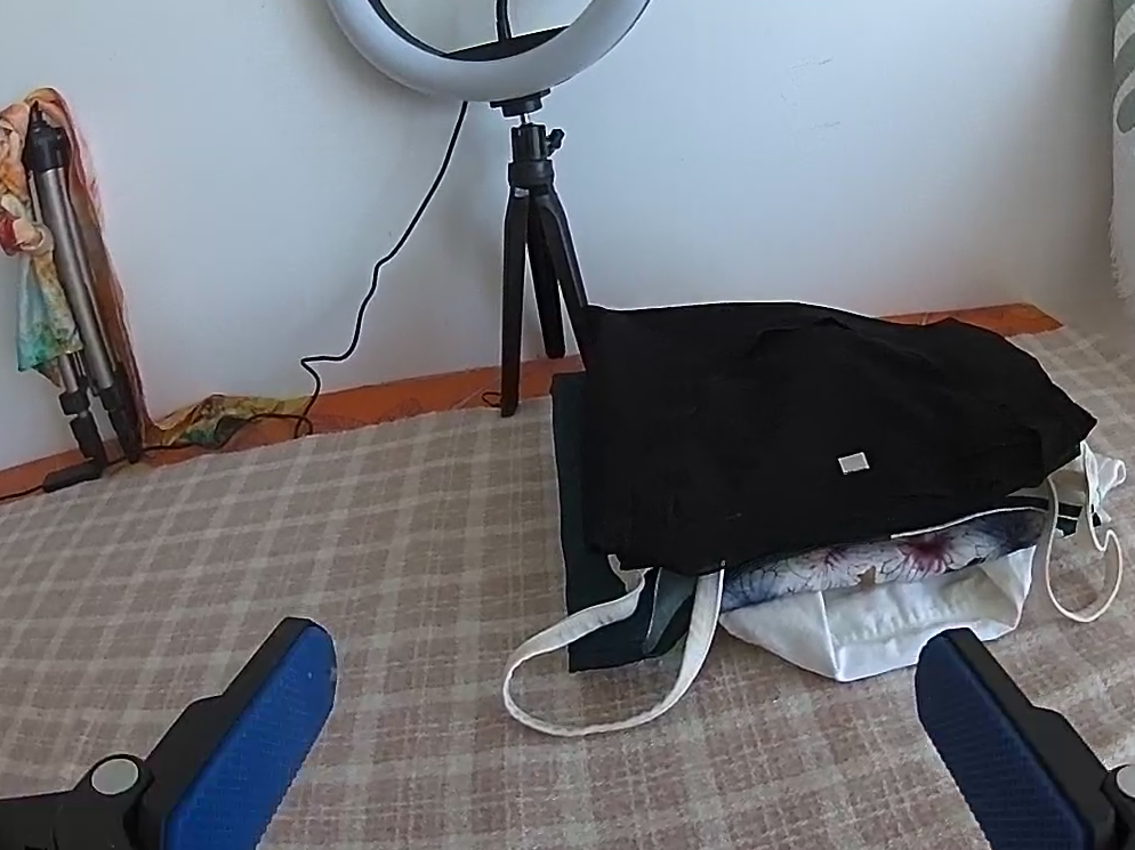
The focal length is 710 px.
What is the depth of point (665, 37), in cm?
47.5
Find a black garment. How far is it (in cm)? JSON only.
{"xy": [733, 417], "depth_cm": 33.1}
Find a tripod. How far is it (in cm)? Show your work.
Position in the image: (537, 236)
Endpoints: (504, 256), (576, 255)
Span in the image = √((576 - 504)² + (256 - 255)²) = 72 px
Actual span ≈ 5.0 cm
Distance from the camera = focal length · actual span / span in the image = 710 · 5.0 / 72 = 49.3 cm
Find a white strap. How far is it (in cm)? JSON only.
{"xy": [708, 592], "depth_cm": 28.4}
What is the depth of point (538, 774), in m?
0.255
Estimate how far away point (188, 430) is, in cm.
52.8
